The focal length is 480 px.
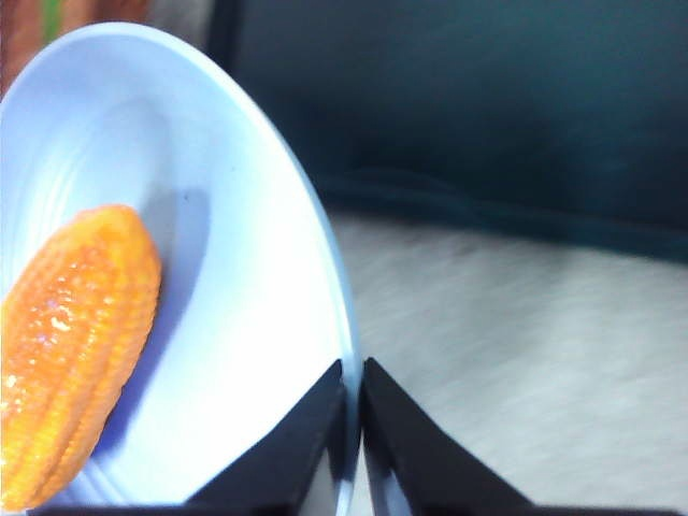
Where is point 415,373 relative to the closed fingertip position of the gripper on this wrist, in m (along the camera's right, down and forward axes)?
(0.027, 0.022, 0.089)

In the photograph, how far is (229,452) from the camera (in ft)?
0.500

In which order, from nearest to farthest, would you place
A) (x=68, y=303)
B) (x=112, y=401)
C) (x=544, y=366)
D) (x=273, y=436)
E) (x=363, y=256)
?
(x=273, y=436) < (x=68, y=303) < (x=112, y=401) < (x=544, y=366) < (x=363, y=256)

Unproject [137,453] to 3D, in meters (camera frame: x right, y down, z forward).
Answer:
(-0.076, 0.069, 0.172)

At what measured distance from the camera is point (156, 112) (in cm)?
14.6

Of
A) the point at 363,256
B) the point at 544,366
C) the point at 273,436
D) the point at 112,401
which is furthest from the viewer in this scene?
the point at 363,256

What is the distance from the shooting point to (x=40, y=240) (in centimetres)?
18.2

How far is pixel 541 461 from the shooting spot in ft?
0.613

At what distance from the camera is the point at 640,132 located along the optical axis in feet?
0.568

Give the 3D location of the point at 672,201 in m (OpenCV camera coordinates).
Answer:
(0.110, -0.019, 0.167)

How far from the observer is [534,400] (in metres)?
0.189

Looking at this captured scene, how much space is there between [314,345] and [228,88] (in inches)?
2.76

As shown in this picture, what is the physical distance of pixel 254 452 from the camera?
7.8 centimetres

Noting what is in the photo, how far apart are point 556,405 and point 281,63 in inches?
8.16

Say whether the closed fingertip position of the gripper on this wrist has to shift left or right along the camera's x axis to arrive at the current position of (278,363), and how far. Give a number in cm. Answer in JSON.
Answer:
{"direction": "left", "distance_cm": 2.2}

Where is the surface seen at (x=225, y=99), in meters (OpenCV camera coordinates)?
(-0.033, -0.041, 0.126)

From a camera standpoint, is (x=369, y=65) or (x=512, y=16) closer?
(x=512, y=16)

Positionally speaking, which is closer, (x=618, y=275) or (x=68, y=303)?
(x=68, y=303)

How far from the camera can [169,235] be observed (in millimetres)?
158

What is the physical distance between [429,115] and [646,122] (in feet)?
0.269

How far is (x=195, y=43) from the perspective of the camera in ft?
0.944

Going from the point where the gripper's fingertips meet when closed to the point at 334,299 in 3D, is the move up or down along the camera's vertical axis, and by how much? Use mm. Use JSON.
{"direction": "up", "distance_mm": 21}

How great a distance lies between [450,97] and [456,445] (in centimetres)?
16.4

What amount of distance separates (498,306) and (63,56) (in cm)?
17.3

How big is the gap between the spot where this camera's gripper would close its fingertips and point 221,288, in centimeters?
5.3

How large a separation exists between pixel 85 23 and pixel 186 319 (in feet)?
0.578

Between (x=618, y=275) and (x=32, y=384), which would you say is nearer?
(x=32, y=384)
